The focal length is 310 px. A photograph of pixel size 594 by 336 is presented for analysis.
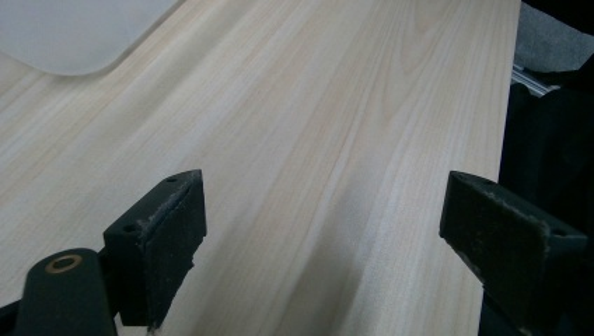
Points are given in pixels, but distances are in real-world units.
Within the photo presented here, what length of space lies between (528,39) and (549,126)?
157.2 centimetres

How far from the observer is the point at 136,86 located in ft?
0.47

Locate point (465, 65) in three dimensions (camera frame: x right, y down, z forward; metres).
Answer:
(0.111, -0.068, 0.198)

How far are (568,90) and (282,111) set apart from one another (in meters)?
0.31

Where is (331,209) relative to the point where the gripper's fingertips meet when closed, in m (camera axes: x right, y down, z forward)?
(0.006, 0.011, 0.024)

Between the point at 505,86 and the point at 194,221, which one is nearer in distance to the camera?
the point at 194,221

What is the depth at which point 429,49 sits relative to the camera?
198mm

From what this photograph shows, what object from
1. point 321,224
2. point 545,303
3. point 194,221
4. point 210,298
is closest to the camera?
point 545,303

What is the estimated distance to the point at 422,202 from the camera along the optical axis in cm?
14.9

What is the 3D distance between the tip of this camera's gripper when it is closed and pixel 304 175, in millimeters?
30

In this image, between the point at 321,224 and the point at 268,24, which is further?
the point at 268,24

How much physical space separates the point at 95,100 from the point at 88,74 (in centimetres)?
1.5

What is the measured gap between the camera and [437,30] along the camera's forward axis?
0.682 ft

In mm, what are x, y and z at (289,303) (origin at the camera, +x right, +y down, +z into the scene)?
(-3, 52, 118)

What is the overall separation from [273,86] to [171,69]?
0.05 metres

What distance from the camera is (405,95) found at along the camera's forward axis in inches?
6.93

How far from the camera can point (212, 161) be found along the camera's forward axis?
13.6 centimetres

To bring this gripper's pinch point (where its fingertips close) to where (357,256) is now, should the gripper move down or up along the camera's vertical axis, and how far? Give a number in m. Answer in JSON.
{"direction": "down", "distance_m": 0.031}

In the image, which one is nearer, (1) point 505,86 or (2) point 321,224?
(2) point 321,224

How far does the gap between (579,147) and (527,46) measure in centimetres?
152.8

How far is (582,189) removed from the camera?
236 mm

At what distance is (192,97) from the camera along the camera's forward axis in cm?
14.8

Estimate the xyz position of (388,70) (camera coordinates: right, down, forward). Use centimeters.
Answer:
(5.5, -5.9, 18.2)

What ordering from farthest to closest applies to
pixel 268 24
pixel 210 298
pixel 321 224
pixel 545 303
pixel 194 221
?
1. pixel 268 24
2. pixel 321 224
3. pixel 210 298
4. pixel 194 221
5. pixel 545 303

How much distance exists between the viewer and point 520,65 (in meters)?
1.34

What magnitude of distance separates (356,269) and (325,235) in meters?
0.02

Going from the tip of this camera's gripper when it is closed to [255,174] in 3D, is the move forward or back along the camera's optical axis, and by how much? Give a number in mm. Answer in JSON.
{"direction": "forward", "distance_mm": 24}
